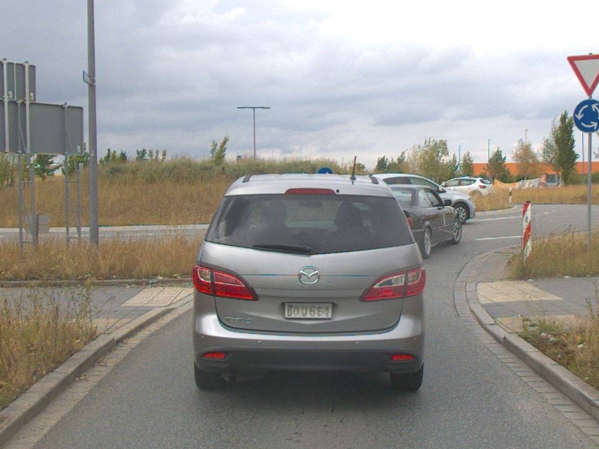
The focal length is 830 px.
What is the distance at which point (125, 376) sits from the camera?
6855 mm

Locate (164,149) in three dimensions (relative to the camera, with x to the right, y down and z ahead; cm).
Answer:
(-612, -325, 3784)

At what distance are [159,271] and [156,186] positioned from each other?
17.1m

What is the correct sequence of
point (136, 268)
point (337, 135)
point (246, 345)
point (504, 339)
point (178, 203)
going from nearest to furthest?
point (246, 345) < point (504, 339) < point (136, 268) < point (337, 135) < point (178, 203)

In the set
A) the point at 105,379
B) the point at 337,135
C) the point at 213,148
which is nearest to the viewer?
the point at 105,379

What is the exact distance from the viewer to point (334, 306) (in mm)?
5652

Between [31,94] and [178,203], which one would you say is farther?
[178,203]

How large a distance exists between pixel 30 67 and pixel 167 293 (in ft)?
18.5

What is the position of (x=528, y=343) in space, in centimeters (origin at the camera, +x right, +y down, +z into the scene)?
(212, 105, 770)

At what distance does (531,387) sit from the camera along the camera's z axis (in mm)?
6497

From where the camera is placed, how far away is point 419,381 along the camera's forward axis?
5604mm

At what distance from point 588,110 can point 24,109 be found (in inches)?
401

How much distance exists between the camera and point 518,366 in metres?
7.19

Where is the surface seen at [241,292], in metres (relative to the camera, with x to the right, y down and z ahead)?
(-0.40, 0.44, 5.68)

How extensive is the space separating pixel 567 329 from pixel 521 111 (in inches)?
311

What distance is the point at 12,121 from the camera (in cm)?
1472

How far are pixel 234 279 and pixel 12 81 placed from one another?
1051 cm

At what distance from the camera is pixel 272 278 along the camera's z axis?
5.60 meters

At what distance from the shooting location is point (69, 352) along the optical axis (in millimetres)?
6897

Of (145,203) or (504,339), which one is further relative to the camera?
(145,203)

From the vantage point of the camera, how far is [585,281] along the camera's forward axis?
12.1 metres

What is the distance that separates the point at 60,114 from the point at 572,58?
952cm

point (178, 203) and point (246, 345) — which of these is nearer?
point (246, 345)
